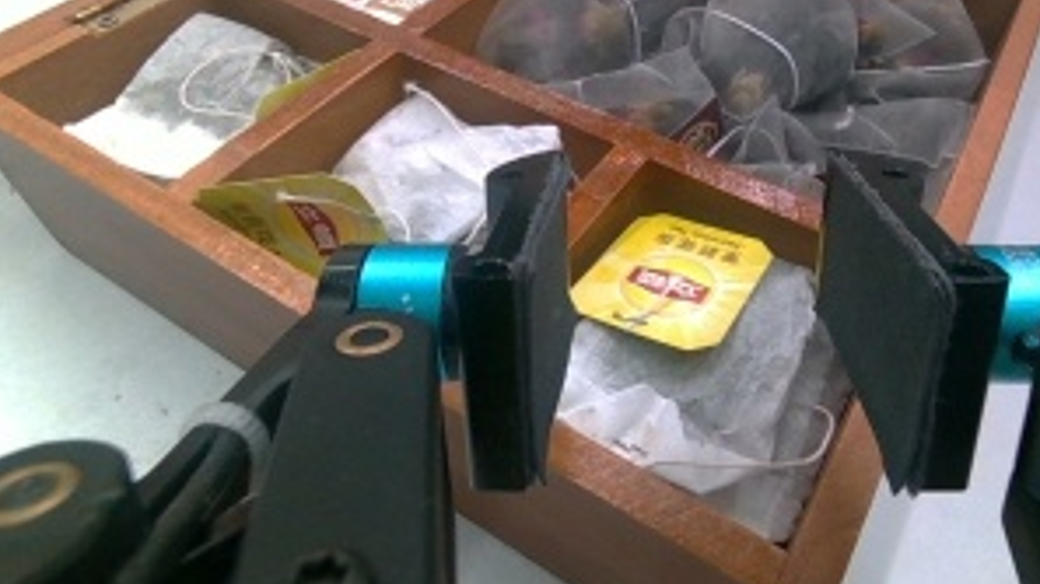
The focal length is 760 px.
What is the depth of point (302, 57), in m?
0.185
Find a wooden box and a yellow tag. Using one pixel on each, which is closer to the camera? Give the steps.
Wooden box: at (611, 529), depth ~ 11.1 cm
Yellow tag: at (670, 285), depth ~ 13.1 cm
Compare the depths: 11.1 < 13.1
Closer: wooden box
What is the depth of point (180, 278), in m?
0.148
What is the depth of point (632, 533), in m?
0.107
